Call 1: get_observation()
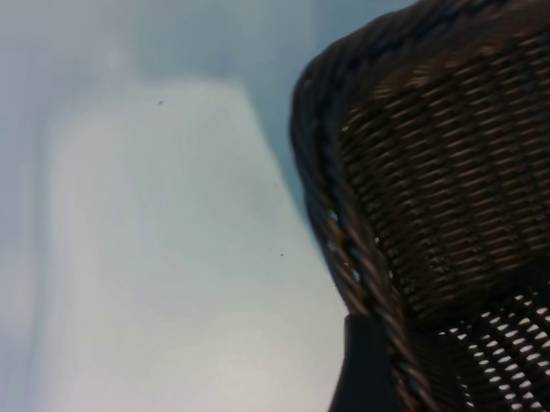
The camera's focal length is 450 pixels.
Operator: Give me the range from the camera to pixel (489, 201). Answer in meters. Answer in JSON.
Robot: {"estimate_m": 0.277}
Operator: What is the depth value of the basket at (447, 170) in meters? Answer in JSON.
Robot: {"estimate_m": 0.272}
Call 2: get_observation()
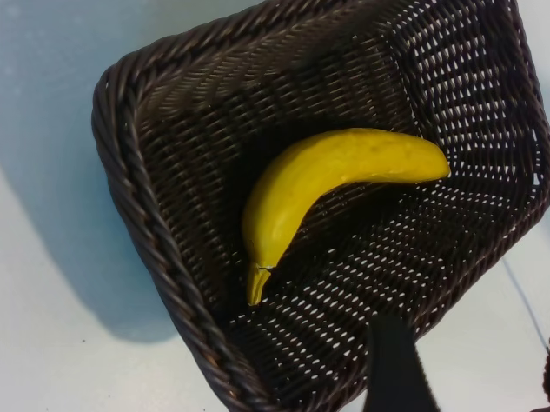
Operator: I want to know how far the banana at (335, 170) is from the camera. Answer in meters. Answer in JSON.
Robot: {"estimate_m": 0.339}
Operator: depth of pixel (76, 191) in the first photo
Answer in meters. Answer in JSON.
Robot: {"estimate_m": 0.262}
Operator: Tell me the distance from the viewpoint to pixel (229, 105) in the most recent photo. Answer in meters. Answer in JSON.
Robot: {"estimate_m": 0.349}
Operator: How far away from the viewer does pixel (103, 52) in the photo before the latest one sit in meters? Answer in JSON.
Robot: {"estimate_m": 0.251}
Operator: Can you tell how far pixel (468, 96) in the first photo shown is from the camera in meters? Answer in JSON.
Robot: {"estimate_m": 0.265}
